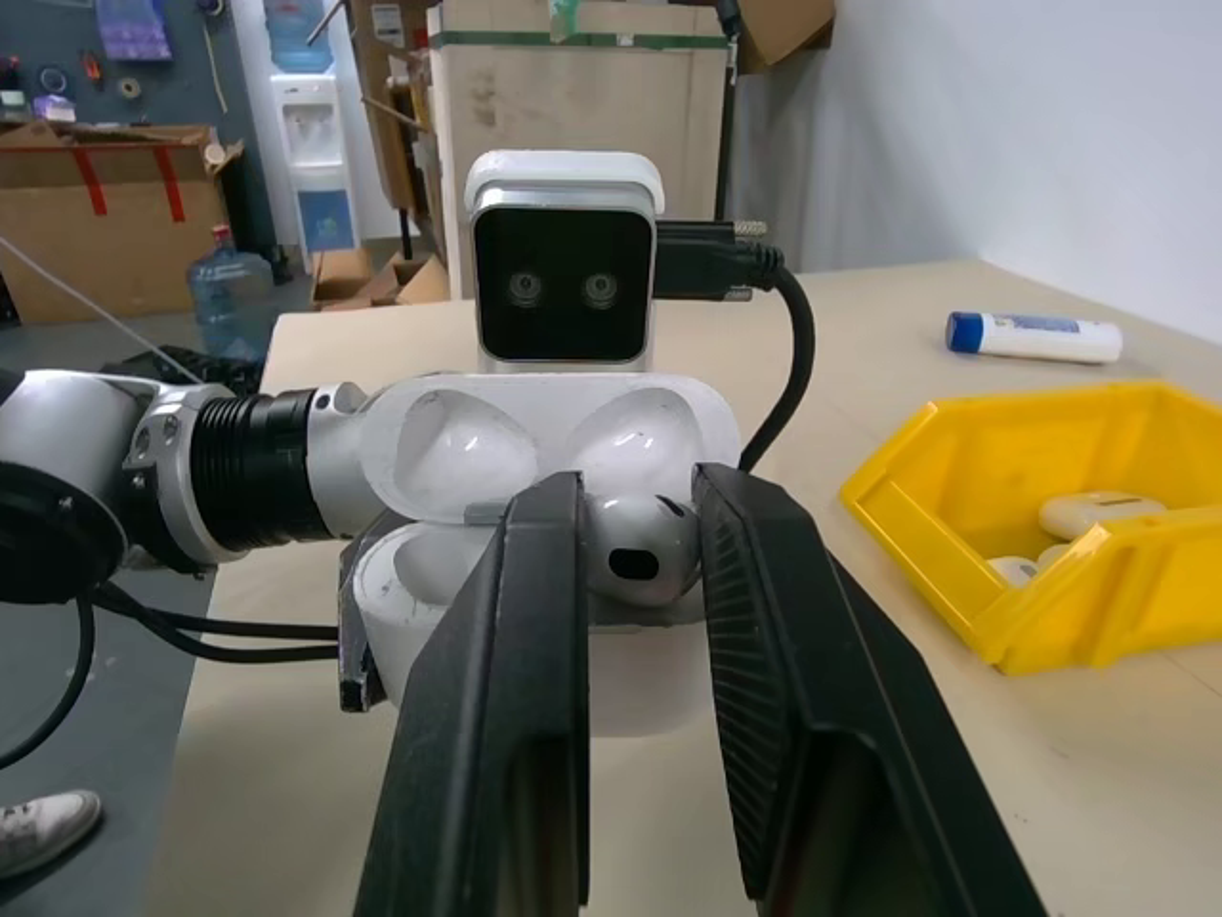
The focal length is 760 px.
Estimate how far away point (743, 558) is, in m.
0.073
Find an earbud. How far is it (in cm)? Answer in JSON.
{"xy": [642, 558], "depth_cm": 9.6}
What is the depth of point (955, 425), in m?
0.356
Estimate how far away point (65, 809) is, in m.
0.970
